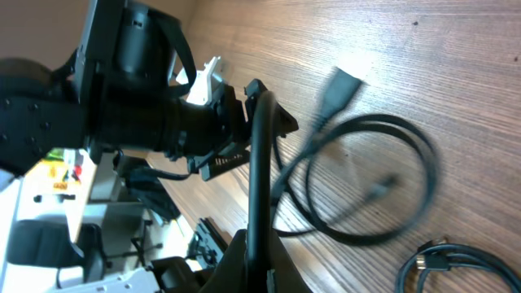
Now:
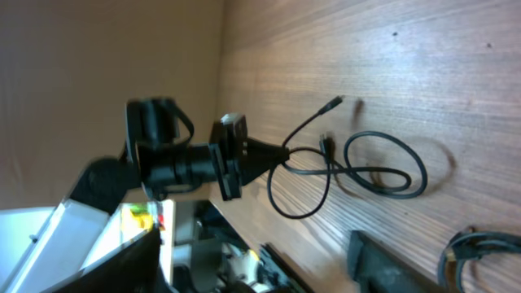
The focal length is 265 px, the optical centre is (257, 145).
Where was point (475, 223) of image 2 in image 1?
[449, 234]
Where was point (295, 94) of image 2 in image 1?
[281, 63]
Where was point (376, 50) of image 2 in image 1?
[389, 36]
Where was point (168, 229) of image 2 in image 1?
[85, 183]
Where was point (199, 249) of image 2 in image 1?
[115, 210]
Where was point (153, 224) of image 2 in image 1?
[66, 174]
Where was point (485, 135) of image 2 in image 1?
[485, 150]
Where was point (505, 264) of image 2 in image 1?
[468, 278]
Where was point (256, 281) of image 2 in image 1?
[188, 256]
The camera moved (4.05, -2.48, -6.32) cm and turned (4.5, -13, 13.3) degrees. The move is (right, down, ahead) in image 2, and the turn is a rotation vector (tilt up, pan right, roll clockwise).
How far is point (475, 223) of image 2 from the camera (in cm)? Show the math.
In image 1: (449, 234)
Lens distortion: small
Corrected for the turn = (449, 234) rotated by (-4.5, 13, -13.3) degrees = (593, 215)
Shift in x = 593 - 475 = 118 px
Pixels from centre = 593 - 257 = 336 px
Depth = (focal length · move right - pixels from centre · move ahead) / shift = (265 · 4.05 - 336 · (-6.32)) / 118 = (1073.25 - (-2123.52)) / 118 = 3196.77 / 118 = 27.1 cm
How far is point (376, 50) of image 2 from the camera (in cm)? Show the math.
In image 1: (389, 36)
Lens distortion: small
Corrected for the turn = (389, 36) rotated by (-4.5, 13, -13.3) degrees = (436, 9)
Shift in x = 436 - 376 = 60 px
Pixels from centre = 436 - 257 = 179 px
Depth = (focal length · move right - pixels from centre · move ahead) / shift = (265 · 4.05 - 179 · (-6.32)) / 60 = (1073.25 - (-1131.28)) / 60 = 2204.53 / 60 = 36.7 cm
